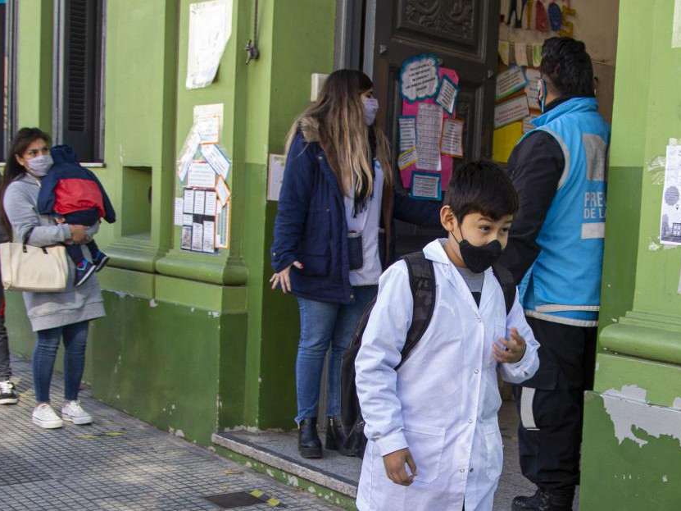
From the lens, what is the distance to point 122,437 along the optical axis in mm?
5612

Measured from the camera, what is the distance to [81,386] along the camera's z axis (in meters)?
6.90

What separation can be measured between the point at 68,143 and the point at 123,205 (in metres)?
1.26

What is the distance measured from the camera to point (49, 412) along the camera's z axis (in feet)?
19.0

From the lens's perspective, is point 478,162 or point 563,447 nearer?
point 478,162

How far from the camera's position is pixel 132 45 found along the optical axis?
6144 millimetres

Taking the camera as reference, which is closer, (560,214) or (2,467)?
(560,214)

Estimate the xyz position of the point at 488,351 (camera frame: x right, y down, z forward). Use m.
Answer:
(0.43, 0.28, 2.68)

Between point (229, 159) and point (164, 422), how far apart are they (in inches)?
67.9

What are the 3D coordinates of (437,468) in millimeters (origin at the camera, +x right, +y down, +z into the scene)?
(274, 603, 2603)

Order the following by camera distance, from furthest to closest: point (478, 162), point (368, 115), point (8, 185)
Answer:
point (8, 185), point (368, 115), point (478, 162)

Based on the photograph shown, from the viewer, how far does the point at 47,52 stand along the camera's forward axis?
25.0 ft

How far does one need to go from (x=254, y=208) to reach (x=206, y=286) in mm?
543

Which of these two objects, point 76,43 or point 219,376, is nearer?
point 219,376

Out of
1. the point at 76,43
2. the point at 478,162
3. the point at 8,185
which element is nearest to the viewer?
the point at 478,162

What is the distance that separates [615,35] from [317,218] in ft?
12.6

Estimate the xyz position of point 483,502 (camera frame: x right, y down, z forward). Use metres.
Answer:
(0.41, 0.71, 2.65)

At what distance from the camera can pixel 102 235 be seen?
22.2 ft

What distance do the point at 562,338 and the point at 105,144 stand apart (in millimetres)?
4143

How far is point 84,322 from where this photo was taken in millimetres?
5818

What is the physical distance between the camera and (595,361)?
376 cm

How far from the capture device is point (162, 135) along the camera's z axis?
5.84m

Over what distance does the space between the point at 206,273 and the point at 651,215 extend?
2.83m
